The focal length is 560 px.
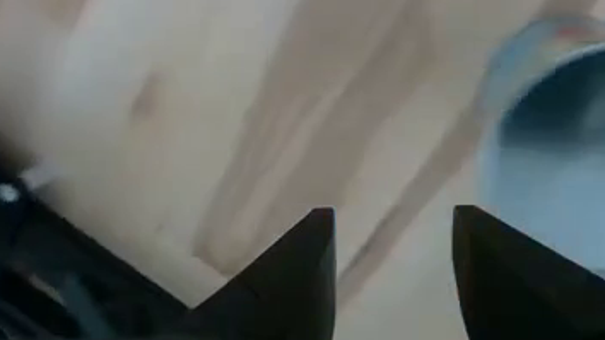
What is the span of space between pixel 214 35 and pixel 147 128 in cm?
6.4

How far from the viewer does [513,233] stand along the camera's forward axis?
9.1 cm

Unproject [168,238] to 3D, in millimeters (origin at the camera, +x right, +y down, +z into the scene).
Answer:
(-73, 37, 312)

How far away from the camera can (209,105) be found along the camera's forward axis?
278 millimetres

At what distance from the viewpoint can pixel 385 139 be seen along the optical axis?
25.8 centimetres

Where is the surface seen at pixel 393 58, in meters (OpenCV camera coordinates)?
(0.041, -0.050, 0.245)

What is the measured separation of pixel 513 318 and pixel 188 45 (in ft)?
0.75

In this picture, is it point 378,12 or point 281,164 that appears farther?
point 281,164

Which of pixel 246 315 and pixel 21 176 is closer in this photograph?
pixel 246 315

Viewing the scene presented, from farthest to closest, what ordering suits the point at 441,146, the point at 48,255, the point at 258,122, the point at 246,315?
the point at 48,255 > the point at 258,122 > the point at 441,146 > the point at 246,315

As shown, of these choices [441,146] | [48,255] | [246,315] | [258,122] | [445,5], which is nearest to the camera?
[246,315]

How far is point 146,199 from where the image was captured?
0.31 metres

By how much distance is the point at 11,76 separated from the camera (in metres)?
0.31

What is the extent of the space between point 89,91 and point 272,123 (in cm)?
10.1

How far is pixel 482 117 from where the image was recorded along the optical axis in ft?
0.79

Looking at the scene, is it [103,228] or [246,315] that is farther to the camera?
[103,228]

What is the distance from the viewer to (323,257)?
84 mm

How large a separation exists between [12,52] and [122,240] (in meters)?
0.12

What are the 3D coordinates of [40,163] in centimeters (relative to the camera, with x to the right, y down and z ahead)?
(-14.7, -0.4, 32.1)

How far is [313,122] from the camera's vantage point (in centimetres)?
26.6

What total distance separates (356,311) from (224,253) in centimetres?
7.7

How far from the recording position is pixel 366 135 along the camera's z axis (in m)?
0.26

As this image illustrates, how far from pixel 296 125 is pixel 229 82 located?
3.9cm
